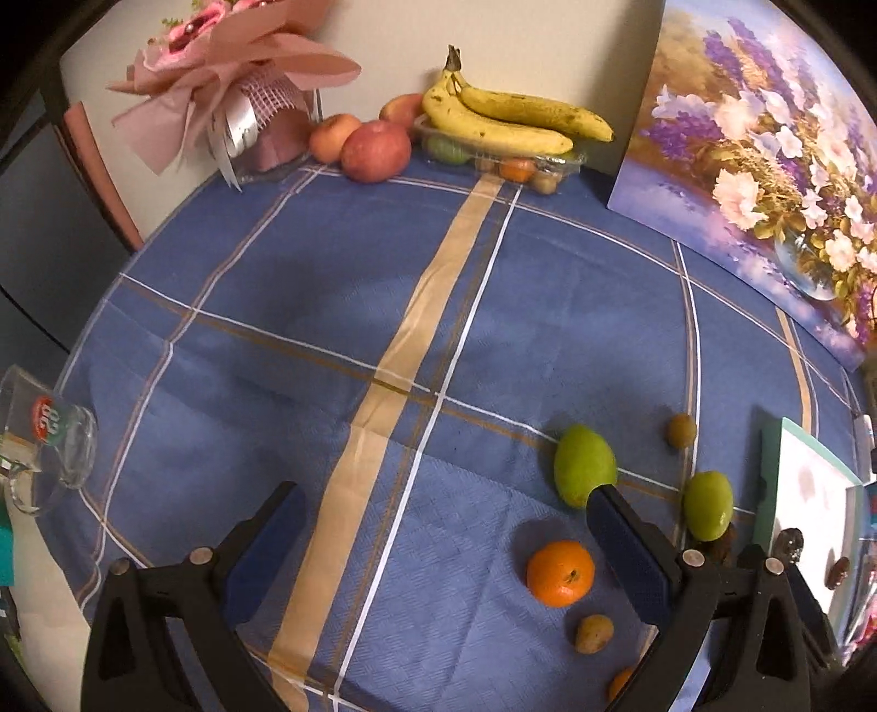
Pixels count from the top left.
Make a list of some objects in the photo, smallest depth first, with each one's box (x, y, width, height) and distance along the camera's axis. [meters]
1. small brown fruit: [575, 615, 39, 39], 0.141 m
2. green fruit: [683, 471, 51, 71], 0.160 m
3. green fruit: [554, 424, 64, 84], 0.172 m
4. small brown fruit: [665, 414, 32, 36], 0.194 m
5. yellow banana: [453, 71, 161, 71], 0.254 m
6. yellow banana: [423, 47, 150, 109], 0.268 m
7. red apple: [340, 120, 71, 63], 0.277 m
8. red apple: [309, 113, 53, 51], 0.289 m
9. red apple: [379, 94, 44, 43], 0.294 m
10. clear plastic container: [414, 116, 173, 79], 0.301 m
11. small brown fruit: [528, 171, 33, 24], 0.305 m
12. green fruit: [424, 135, 47, 30], 0.307 m
13. small brown fruit: [474, 157, 25, 16], 0.319 m

